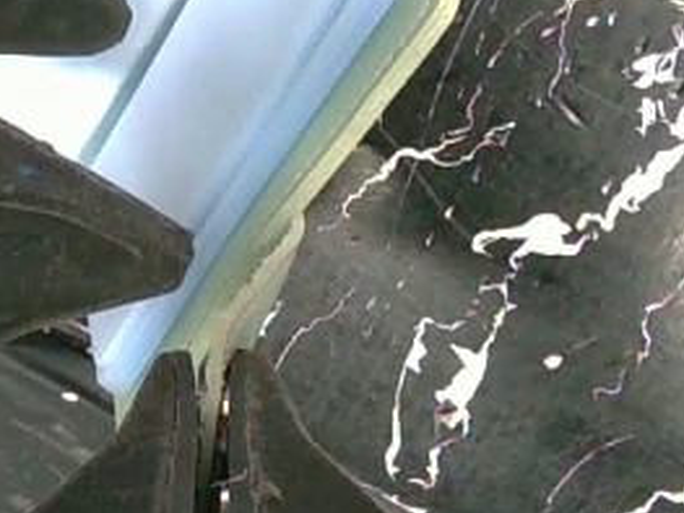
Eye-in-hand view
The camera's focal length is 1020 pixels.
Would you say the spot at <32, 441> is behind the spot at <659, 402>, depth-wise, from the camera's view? Yes
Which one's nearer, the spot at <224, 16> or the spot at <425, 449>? The spot at <224, 16>
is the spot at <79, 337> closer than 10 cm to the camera No
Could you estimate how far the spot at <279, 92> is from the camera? About 16.4 cm
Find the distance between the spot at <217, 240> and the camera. About 17.0 cm
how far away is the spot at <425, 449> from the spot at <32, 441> About 11.0 cm
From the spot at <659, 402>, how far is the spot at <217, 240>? About 11.8 cm
